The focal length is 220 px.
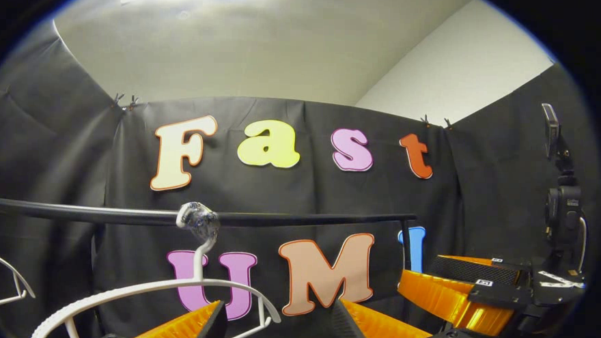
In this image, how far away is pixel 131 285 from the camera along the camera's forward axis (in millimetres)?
458

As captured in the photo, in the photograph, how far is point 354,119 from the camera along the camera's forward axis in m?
0.99

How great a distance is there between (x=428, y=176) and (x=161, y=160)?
3.766ft

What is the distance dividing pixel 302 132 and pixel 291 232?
0.45 meters

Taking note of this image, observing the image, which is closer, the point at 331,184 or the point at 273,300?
the point at 273,300

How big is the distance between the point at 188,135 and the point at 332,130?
23.00 inches

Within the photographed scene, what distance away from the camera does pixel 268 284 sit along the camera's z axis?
0.56 metres

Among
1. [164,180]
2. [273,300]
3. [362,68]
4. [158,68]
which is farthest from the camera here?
[362,68]

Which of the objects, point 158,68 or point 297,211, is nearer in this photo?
point 297,211

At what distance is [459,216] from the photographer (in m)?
0.82

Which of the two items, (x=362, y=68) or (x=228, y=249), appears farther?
(x=362, y=68)

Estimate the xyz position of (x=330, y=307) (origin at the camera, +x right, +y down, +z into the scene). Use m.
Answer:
(0.106, 0.481, 0.548)

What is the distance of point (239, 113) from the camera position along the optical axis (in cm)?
86.4

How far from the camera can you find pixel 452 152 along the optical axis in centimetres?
110.3

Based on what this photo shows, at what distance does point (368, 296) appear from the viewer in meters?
0.58

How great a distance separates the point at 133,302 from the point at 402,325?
0.80m

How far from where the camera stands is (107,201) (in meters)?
0.57

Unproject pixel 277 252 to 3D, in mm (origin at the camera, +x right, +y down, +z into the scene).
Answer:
(-67, 285, 613)

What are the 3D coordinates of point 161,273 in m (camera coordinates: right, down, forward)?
(-0.436, 0.358, 0.509)

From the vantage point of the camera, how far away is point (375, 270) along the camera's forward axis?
651mm

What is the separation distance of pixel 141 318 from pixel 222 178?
636 mm

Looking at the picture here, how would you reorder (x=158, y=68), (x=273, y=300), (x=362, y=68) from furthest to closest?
(x=362, y=68) > (x=158, y=68) > (x=273, y=300)

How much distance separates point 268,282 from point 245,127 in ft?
2.10
